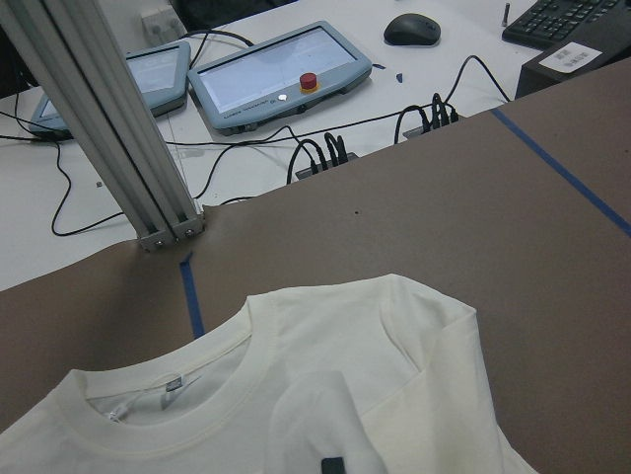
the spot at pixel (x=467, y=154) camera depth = 0.517 m
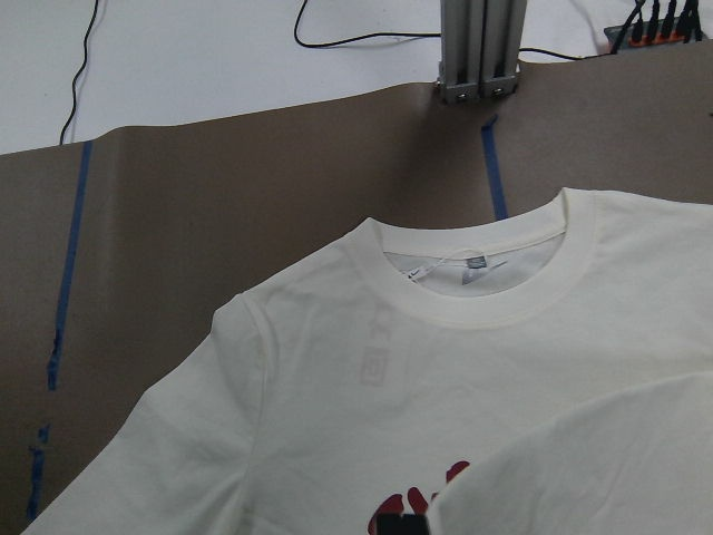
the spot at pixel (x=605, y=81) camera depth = 0.462 m
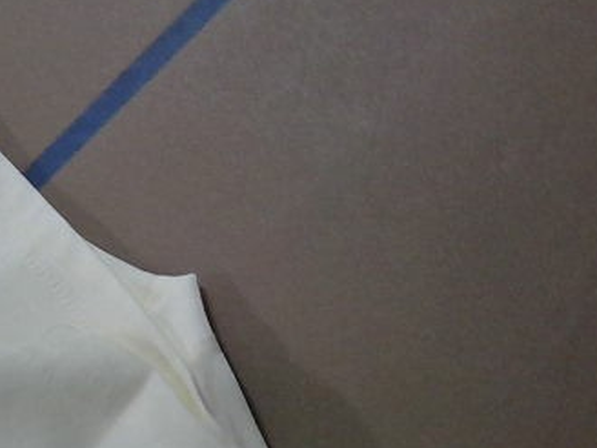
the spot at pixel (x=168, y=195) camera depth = 0.276 m
